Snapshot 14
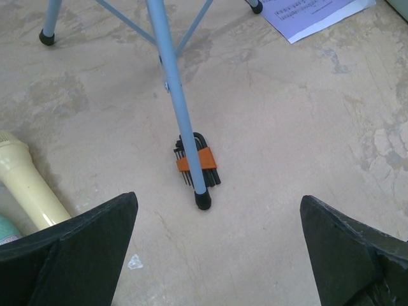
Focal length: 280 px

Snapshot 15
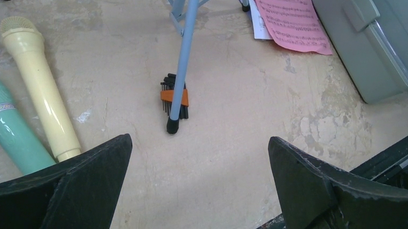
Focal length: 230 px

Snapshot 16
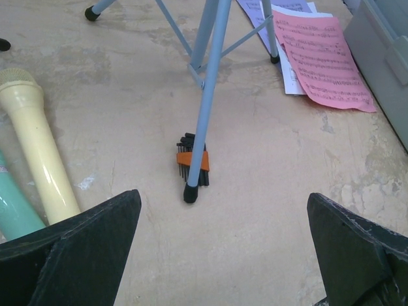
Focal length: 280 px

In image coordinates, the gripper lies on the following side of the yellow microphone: right.
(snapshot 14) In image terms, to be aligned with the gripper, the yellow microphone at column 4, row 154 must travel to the right.
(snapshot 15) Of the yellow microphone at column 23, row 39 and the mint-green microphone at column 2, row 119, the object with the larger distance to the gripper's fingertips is the yellow microphone.
